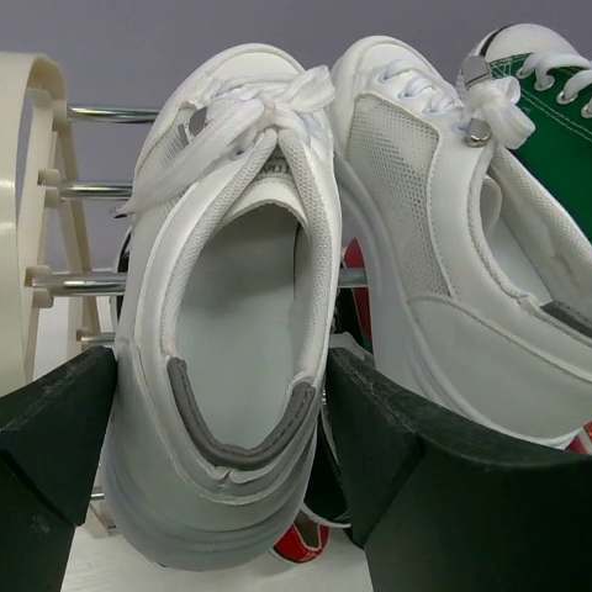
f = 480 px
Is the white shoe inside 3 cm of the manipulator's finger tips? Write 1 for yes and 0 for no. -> 1
